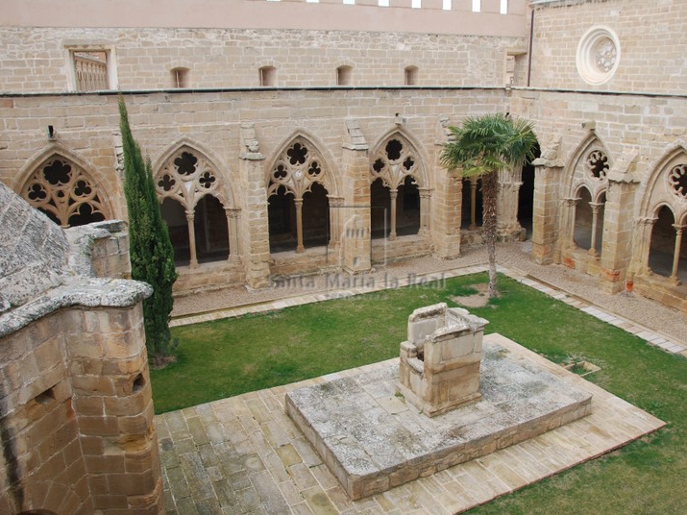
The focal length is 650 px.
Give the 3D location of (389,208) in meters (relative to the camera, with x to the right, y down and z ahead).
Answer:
(1.50, -1.57, 21.07)

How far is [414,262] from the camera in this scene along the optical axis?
1650 cm

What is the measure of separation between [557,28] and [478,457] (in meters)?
16.0

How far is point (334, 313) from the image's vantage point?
13311 millimetres

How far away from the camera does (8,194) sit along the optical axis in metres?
5.49

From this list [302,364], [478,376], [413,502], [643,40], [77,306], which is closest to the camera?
[77,306]

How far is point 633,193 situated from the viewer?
1345 centimetres

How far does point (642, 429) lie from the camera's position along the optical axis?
8.99 metres

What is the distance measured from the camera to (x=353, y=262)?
15.4 m

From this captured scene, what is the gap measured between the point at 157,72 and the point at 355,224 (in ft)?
23.4

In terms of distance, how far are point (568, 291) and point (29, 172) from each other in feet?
37.1

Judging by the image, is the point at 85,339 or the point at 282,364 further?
the point at 282,364

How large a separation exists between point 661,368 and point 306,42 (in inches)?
520

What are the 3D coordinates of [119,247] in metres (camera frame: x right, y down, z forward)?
(-2.39, -0.11, 6.99)

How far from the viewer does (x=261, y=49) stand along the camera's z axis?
18550 millimetres

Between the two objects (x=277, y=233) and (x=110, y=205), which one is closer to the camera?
(x=110, y=205)

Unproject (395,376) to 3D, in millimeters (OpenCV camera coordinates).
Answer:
(798, 1823, 9986)

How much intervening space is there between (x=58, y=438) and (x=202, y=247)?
1357 centimetres

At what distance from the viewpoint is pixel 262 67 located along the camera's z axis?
1880 centimetres

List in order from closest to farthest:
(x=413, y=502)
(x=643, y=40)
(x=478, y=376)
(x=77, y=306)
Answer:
(x=77, y=306)
(x=413, y=502)
(x=478, y=376)
(x=643, y=40)

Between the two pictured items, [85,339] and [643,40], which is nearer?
[85,339]

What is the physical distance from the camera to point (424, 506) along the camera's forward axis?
763cm

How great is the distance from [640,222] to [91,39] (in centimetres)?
1395
